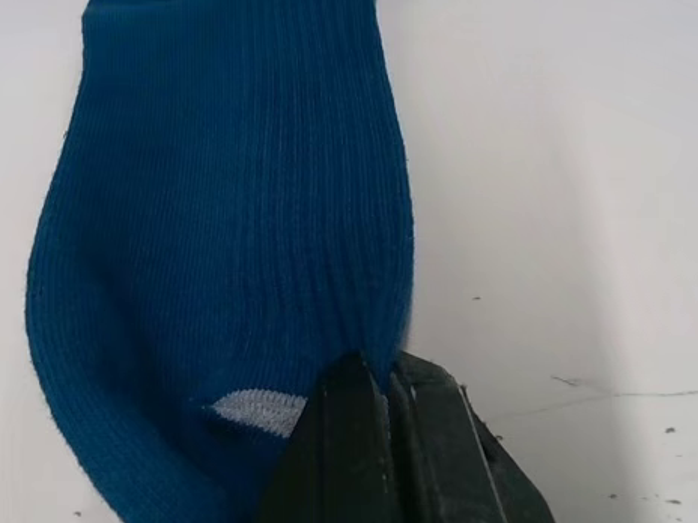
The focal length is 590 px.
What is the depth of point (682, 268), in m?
0.097
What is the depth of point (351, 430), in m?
0.070
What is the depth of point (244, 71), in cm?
13.2
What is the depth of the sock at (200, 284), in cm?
11.0
